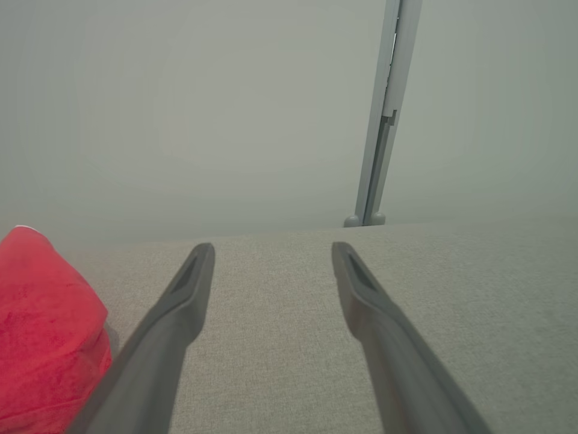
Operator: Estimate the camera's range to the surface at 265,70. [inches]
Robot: 23.4 inches
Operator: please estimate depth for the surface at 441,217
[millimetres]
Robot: 845 millimetres
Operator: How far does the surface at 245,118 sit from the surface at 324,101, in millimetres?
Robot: 173 millimetres
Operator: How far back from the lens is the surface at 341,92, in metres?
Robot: 0.643 metres
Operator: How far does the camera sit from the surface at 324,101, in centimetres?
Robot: 64.5 centimetres
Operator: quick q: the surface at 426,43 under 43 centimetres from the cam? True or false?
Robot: False
